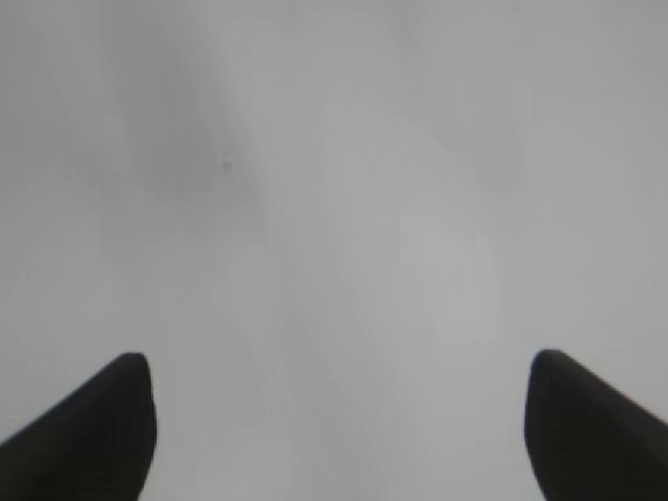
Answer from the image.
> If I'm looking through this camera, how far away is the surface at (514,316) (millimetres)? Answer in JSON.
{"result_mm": 251}
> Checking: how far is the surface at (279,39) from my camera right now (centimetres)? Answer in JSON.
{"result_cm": 23.4}
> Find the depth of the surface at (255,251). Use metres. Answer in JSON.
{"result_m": 0.261}
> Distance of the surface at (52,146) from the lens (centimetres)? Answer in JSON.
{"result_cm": 26.2}
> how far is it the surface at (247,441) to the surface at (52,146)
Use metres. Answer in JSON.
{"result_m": 0.168}
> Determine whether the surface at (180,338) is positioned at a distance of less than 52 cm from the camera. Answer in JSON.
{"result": true}
